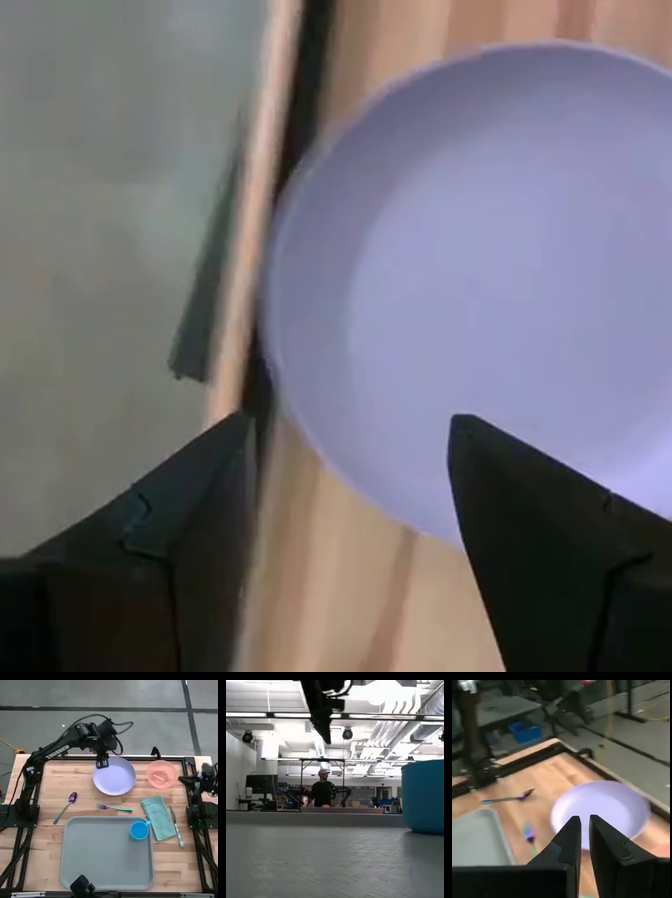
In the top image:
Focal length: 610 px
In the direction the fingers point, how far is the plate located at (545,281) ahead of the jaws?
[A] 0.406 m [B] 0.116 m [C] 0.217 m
[C] 0.217 m
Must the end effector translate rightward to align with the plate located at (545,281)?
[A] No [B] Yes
[B] Yes
